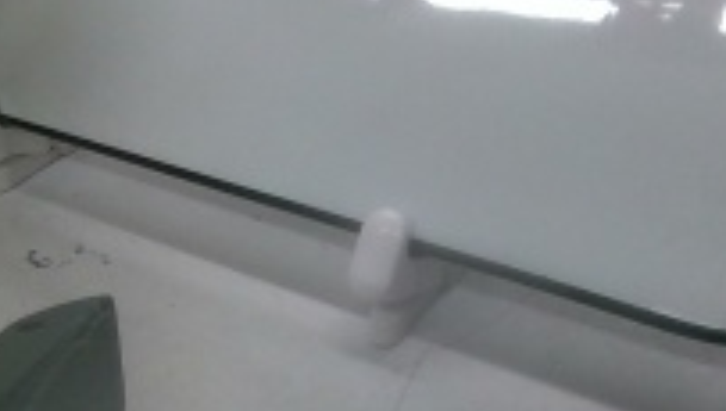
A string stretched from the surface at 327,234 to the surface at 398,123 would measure 58 millimeters.
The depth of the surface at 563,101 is 175 millimeters.
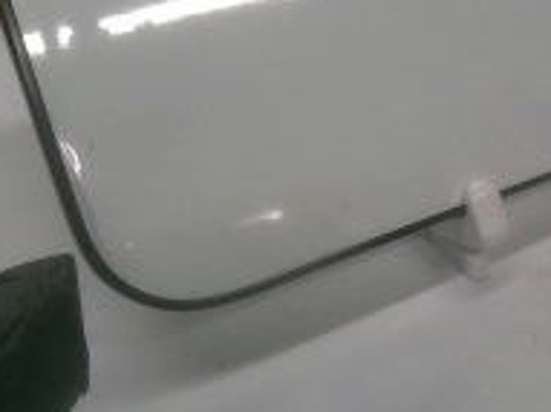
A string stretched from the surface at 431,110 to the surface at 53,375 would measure 154 millimeters.
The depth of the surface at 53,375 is 82 millimeters.
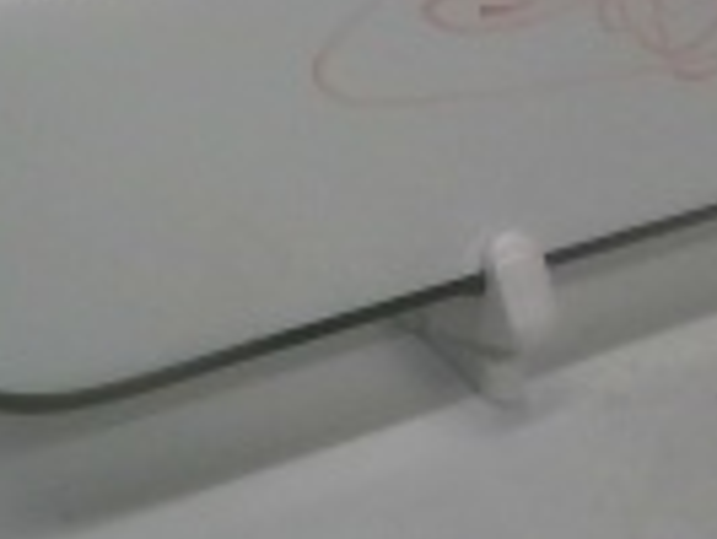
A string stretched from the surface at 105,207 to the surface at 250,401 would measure 59 millimeters.
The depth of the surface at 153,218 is 204 millimeters.
